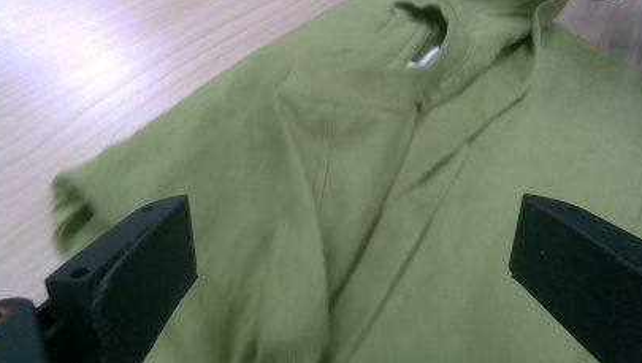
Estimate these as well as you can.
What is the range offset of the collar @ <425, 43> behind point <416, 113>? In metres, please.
Behind point <416, 113>, at a greater camera distance, sits the collar @ <425, 43>, by 0.035 meters.
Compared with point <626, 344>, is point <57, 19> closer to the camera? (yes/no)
No.
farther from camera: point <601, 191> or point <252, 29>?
In this photo, of point <601, 191> and point <252, 29>, the more distant one is point <252, 29>.
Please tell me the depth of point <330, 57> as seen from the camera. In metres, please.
Measured from the camera, point <330, 57> is 0.232 meters away.
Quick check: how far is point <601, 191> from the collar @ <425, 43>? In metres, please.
The distance of point <601, 191> from the collar @ <425, 43> is about 0.149 meters.
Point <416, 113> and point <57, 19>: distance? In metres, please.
The segment joining point <416, 113> and point <57, 19> has a length of 0.250 meters.
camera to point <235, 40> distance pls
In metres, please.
The distance between the lens and point <235, 40> is 0.242 meters.
